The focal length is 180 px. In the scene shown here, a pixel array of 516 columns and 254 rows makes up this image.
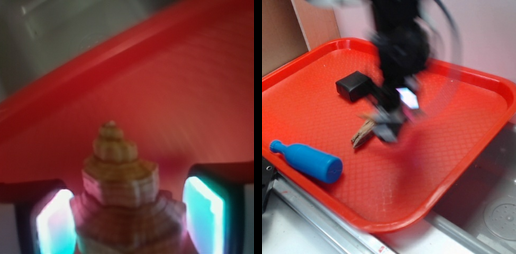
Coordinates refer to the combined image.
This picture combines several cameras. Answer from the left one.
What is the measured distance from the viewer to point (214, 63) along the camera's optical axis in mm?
102

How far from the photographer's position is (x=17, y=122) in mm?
104

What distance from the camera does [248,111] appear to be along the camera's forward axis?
10.0 centimetres

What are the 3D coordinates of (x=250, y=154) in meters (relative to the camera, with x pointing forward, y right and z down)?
(0.098, 0.073, 0.016)

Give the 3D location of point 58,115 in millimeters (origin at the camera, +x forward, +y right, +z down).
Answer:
(104, -41, -7)

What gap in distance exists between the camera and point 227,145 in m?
0.099

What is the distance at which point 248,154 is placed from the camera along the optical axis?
98 mm

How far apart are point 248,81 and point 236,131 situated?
32 millimetres

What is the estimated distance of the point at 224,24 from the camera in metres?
0.104

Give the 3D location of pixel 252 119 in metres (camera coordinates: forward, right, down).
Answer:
(0.100, 0.075, -0.004)

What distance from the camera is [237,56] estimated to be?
10.2cm

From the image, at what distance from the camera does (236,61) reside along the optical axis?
0.335 ft

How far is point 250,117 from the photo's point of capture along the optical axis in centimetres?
10.0
